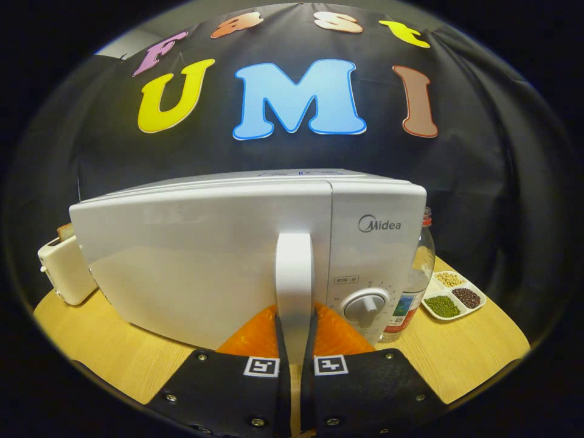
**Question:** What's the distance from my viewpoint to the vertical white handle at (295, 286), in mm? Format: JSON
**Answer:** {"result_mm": 103}

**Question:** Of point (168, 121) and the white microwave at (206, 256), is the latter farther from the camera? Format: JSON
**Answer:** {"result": false}

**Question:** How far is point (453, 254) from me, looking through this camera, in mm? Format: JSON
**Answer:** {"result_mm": 477}

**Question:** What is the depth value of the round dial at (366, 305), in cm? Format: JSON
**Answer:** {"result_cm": 13.0}

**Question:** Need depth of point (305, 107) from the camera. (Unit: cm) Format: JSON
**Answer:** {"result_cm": 44.6}

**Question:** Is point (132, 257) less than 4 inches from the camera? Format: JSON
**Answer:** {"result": false}

